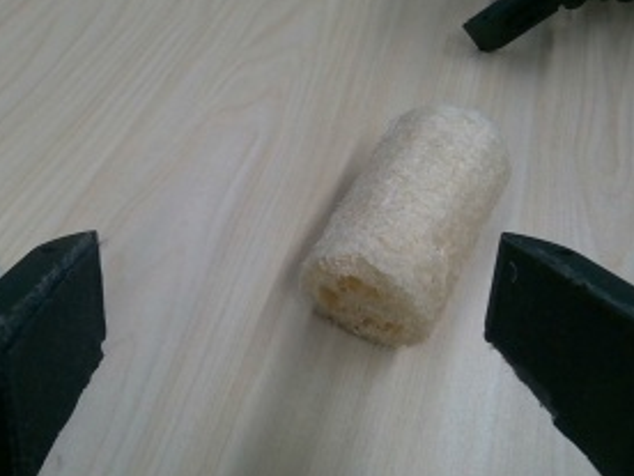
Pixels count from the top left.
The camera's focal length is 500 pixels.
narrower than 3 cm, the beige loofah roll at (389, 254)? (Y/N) N.
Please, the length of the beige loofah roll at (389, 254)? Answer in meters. Probably 0.089 m.
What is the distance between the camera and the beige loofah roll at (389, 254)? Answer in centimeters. About 15.1 cm.
